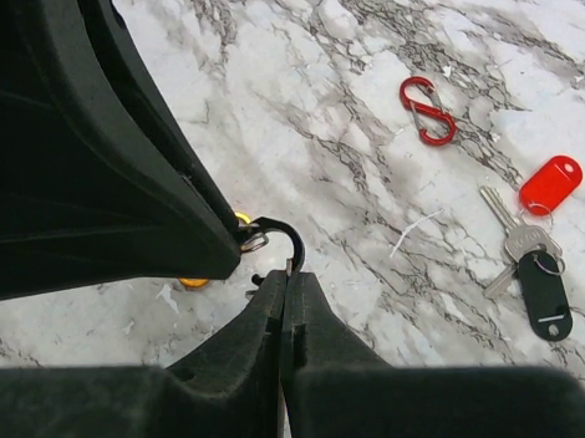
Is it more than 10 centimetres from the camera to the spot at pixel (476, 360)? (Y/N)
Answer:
Y
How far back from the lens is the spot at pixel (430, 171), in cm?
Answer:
~29.0 centimetres
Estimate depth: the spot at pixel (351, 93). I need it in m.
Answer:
~0.312 metres
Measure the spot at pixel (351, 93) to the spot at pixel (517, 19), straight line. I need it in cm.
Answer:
~13.2 centimetres
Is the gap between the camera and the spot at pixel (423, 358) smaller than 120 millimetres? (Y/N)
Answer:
N
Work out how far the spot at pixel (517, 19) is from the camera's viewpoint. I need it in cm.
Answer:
~32.9 centimetres
